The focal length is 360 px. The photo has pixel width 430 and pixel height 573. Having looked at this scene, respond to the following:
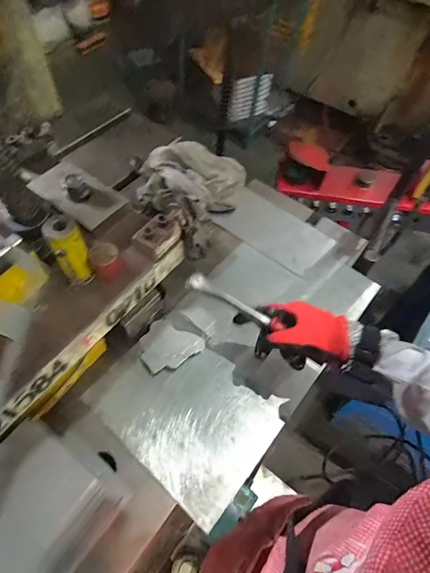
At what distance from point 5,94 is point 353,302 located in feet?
2.804

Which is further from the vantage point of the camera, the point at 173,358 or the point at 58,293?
the point at 173,358

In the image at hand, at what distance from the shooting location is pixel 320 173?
1117 millimetres

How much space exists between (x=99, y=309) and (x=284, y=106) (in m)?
2.616

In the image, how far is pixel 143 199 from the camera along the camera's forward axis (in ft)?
2.450

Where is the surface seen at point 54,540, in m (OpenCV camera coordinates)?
(-0.193, 0.304, 0.426)

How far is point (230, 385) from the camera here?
0.563m

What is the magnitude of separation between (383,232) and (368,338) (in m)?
0.952

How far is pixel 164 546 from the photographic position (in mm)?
1083

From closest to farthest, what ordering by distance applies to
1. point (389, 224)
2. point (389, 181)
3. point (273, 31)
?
point (389, 181), point (389, 224), point (273, 31)

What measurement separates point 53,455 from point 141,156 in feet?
3.009

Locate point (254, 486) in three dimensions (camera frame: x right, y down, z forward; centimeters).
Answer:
(13.2, 67.8, 122.2)

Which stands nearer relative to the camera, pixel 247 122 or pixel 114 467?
pixel 114 467

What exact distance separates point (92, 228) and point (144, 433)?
312 millimetres

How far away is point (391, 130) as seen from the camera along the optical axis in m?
2.446

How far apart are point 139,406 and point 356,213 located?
990 mm

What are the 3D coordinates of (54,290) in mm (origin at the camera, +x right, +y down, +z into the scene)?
(-218, 5, 477)

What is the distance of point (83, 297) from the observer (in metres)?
0.504

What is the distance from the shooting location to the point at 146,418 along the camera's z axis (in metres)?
0.532

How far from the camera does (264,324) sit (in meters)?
0.486

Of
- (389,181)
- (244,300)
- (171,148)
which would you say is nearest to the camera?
(244,300)

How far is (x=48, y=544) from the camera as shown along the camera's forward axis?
421 mm

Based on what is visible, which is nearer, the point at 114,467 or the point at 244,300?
the point at 114,467
